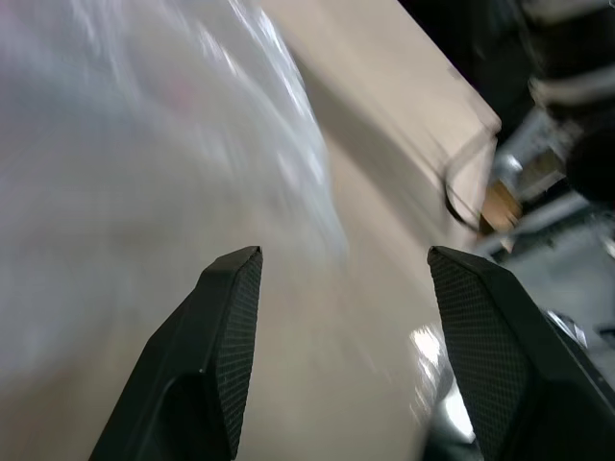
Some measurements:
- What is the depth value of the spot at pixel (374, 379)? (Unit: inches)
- Looks like 7.0 in.
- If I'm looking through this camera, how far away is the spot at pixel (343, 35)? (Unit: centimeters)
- 35.8 cm from the camera.
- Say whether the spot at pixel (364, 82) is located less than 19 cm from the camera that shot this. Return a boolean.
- false
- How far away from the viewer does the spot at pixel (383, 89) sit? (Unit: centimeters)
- It's 35.1 cm away.
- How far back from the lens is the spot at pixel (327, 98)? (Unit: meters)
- Roughly 0.276 m.
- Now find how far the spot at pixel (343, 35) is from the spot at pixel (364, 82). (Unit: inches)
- The distance is about 2.4 in.
